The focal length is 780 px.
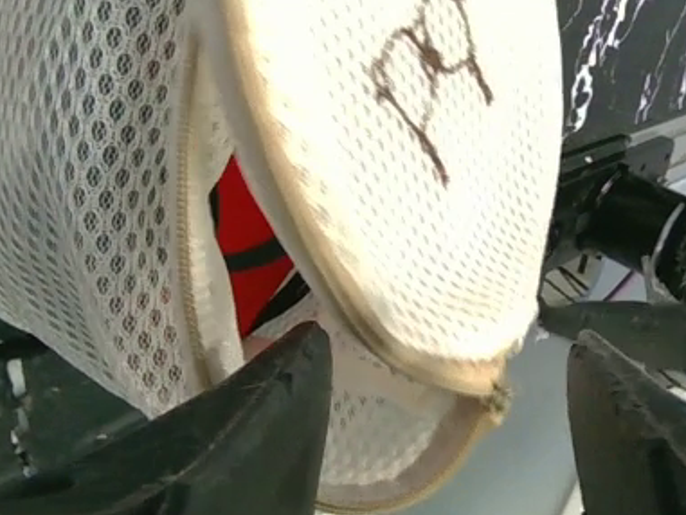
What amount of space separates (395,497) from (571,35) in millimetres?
331

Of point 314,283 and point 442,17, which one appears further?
point 442,17

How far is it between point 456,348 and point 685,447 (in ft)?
0.298

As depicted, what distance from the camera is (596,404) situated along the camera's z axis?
10.8 cm

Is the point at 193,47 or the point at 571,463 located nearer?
the point at 193,47

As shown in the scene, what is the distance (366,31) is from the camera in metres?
0.167

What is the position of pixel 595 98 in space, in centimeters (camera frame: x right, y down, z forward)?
(16.0, -10.1, 47.5)

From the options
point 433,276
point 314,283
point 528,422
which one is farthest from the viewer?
point 528,422

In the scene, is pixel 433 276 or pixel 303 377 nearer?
pixel 303 377

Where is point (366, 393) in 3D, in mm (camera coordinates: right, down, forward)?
(6, 31, 177)

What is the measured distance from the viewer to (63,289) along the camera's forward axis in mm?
175

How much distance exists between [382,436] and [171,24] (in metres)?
0.097

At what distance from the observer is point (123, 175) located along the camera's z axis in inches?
6.22

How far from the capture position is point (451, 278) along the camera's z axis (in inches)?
7.18

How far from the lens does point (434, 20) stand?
7.39 inches

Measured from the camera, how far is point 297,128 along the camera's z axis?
14.2 cm

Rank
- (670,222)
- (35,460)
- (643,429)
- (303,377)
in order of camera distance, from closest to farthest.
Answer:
1. (643,429)
2. (303,377)
3. (35,460)
4. (670,222)

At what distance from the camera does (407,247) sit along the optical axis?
17.3cm

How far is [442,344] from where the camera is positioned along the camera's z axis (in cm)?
16.7

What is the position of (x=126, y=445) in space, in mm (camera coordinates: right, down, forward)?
(-24, 21, 92)

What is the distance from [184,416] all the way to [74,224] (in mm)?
76

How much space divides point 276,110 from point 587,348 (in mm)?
66

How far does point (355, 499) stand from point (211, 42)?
0.328 feet
